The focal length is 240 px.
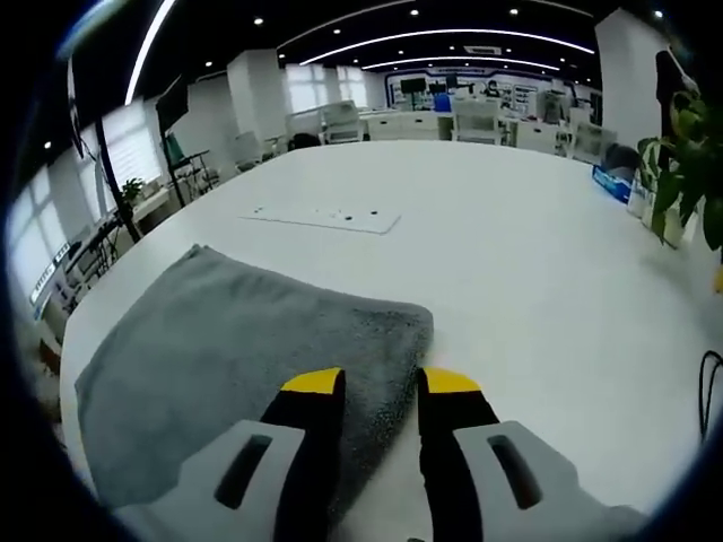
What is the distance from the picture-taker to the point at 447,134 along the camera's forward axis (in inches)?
87.25

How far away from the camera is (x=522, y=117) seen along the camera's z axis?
1.776 m

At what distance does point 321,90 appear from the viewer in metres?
4.572

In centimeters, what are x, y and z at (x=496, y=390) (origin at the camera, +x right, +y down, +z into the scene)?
(7.1, 7.4, 11.3)

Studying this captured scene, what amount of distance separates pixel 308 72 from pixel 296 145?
376.5 centimetres

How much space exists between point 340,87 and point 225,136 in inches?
128.97

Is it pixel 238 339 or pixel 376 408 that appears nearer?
pixel 376 408

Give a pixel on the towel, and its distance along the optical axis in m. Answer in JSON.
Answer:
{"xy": [226, 350], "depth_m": 0.150}

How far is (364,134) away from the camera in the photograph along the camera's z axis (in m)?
2.479

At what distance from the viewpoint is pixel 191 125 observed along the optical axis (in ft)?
9.092

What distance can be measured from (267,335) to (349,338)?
2.53 inches

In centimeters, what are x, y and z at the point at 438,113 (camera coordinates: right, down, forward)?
(71.1, -168.1, 222.2)

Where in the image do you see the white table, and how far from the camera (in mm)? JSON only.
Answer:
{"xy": [497, 248], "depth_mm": 217}

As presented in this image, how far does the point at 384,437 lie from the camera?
98 mm

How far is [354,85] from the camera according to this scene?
5.126m

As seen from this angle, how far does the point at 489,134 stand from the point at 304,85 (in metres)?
4.525

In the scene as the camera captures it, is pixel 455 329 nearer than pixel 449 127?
Yes

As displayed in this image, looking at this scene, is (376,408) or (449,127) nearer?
(376,408)

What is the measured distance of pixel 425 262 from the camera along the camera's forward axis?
0.215m
